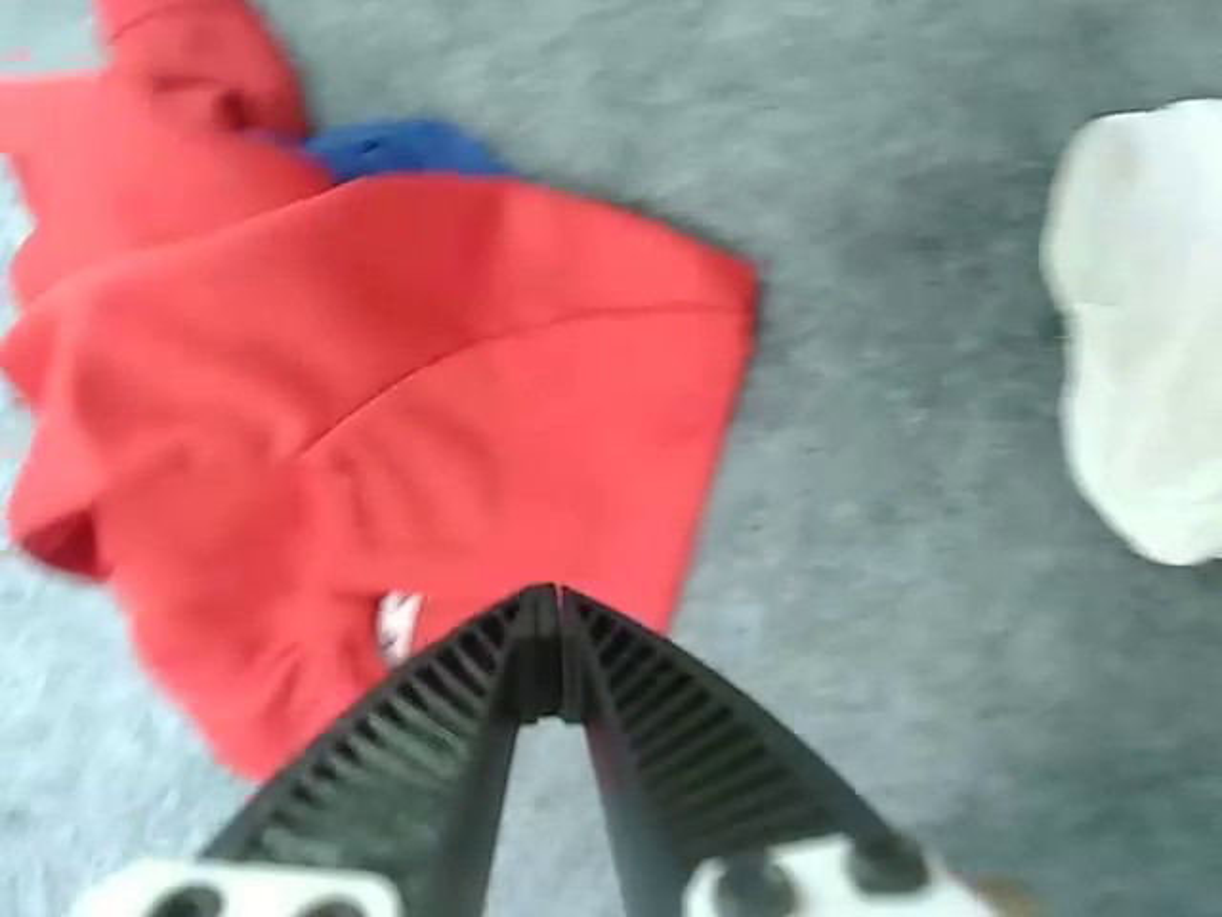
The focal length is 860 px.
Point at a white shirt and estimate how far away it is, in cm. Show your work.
Pixel: (1148, 363)
Edge pixels: (1130, 113), (1130, 547)
Size in pixels = 547 - 113 = 434 px
Actual size ≈ 11.4 cm
Depth = focal length · actual size / size in pixels = 860 · 11.4 / 434 = 22.6 cm
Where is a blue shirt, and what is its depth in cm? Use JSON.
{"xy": [400, 149], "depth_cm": 25.7}
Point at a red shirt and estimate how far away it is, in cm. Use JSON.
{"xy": [382, 400], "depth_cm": 21.7}
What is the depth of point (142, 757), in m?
0.30
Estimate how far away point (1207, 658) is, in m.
0.23
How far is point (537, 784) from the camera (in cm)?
26.9
